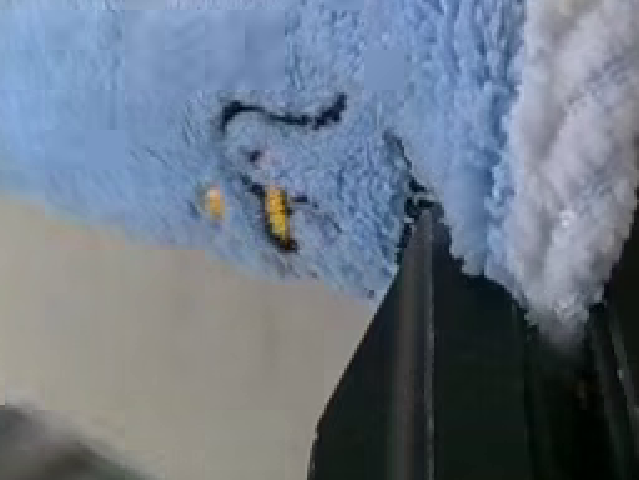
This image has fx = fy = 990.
Q: What's the range from the camera to the spot at pixel 632,323? Reply in plain English.
A: By my estimate, the spot at pixel 632,323 is 6.4 centimeters from the camera.
Q: Estimate how far from the lens the spot at pixel 170,331 is. Reply in plain English.
A: The spot at pixel 170,331 appears at a camera distance of 21.7 centimeters.
Q: Let me know the depth of the spot at pixel 617,371. Reply in plain English.
A: The spot at pixel 617,371 is at a depth of 6.4 centimeters.
Q: How far do you reckon the spot at pixel 170,331 is from the spot at pixel 617,371? Reply in plain English.
A: distance from the spot at pixel 170,331 to the spot at pixel 617,371 is roughly 16.2 centimeters
Q: Is the gap between the camera and the spot at pixel 487,433 smaller than 3.2 centimeters? True or false?
A: false
